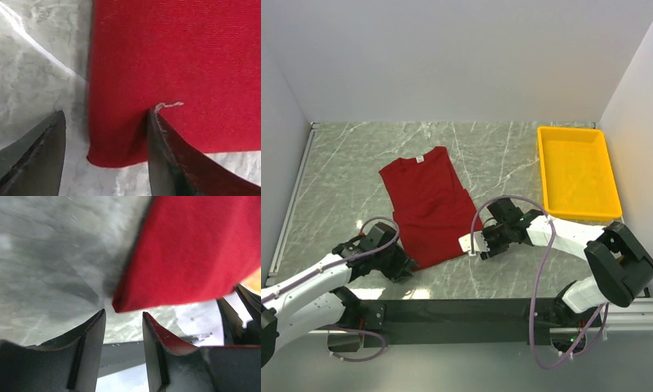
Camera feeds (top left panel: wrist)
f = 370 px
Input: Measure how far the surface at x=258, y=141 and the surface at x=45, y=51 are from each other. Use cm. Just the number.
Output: 11
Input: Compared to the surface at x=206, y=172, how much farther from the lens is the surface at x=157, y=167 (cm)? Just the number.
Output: 2
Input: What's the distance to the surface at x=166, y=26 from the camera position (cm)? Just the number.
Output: 14
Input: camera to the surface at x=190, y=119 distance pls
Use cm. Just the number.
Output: 16
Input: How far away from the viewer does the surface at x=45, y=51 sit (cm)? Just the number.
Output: 14
